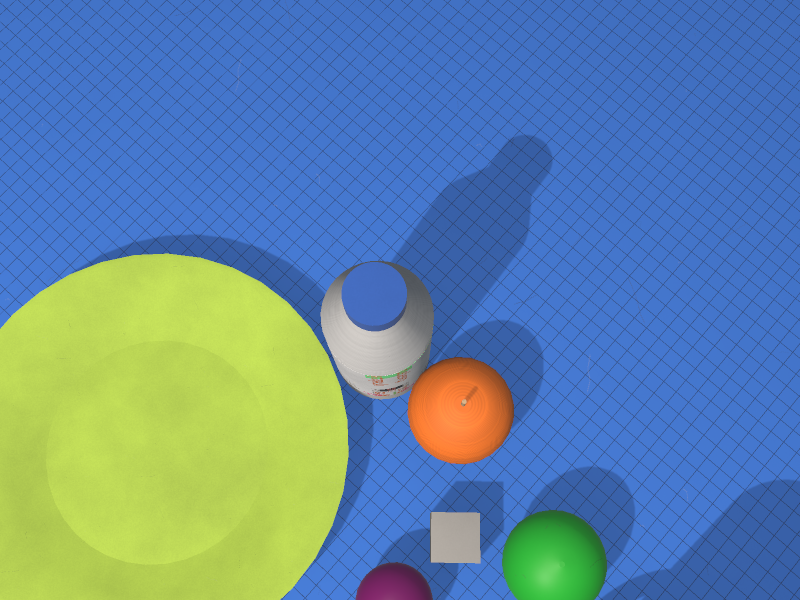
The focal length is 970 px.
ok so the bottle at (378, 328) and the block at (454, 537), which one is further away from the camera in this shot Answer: the block
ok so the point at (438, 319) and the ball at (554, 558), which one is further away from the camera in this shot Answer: the point at (438, 319)
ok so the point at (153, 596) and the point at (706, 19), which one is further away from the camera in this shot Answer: the point at (706, 19)
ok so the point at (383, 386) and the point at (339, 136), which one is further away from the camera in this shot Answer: the point at (339, 136)
